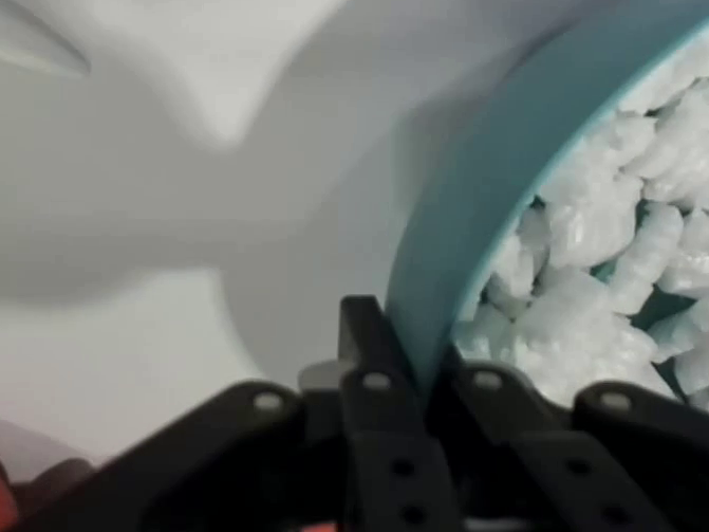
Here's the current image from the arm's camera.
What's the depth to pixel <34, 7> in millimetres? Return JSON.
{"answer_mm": 166}

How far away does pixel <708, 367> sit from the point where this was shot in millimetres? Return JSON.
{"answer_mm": 220}

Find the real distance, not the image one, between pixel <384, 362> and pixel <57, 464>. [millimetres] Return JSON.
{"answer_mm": 156}

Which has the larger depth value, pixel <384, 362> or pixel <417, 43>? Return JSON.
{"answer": "pixel <417, 43>"}

